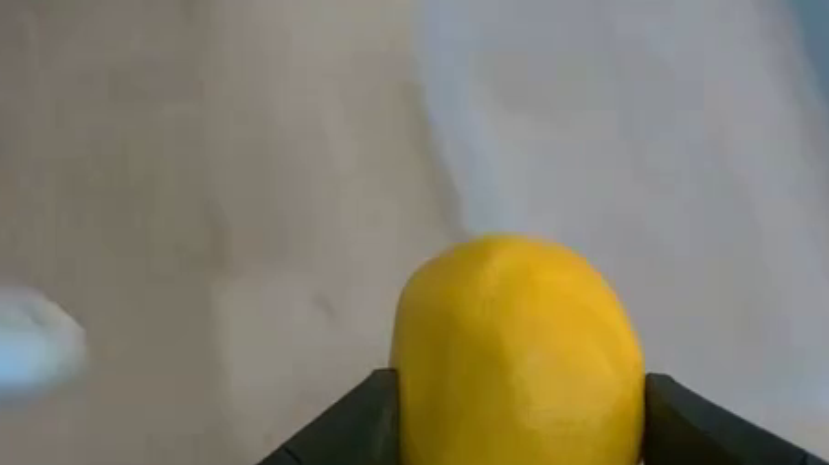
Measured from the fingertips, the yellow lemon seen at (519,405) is 19 mm away.
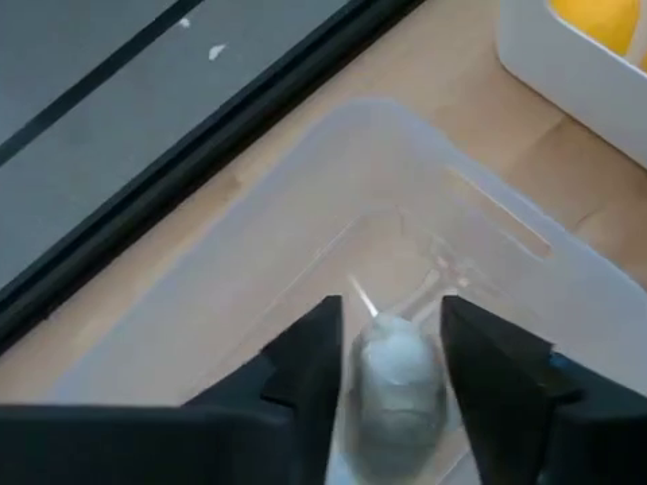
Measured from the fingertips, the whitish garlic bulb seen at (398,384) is 17 mm away.
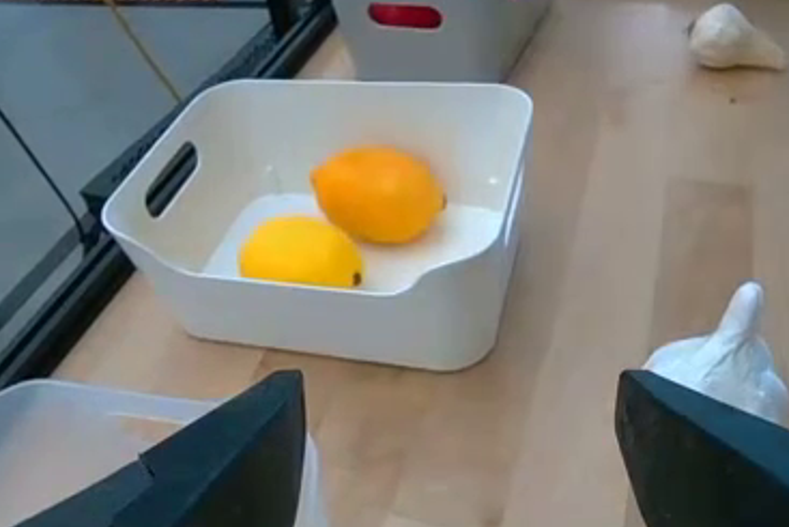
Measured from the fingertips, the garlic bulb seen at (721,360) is 198 mm away.
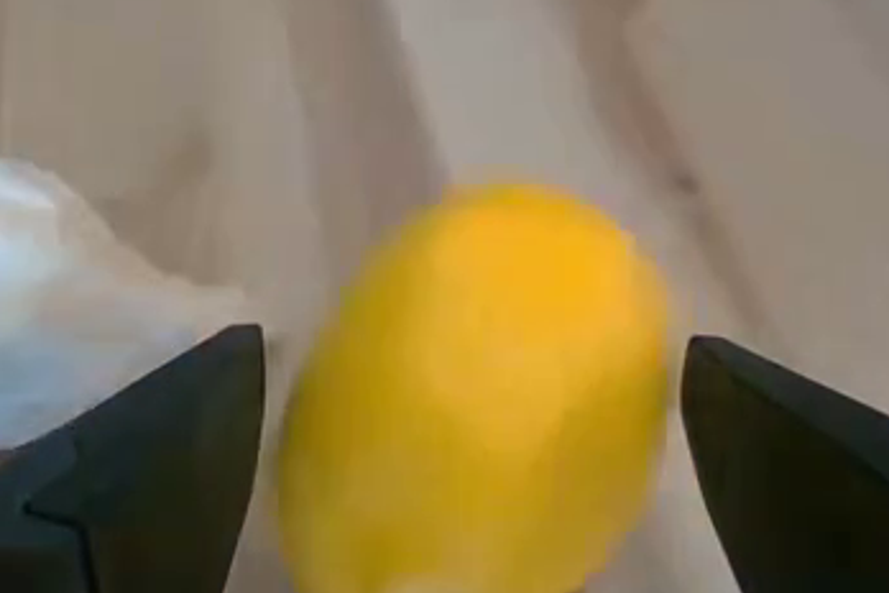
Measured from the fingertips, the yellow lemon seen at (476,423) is 16 mm away.
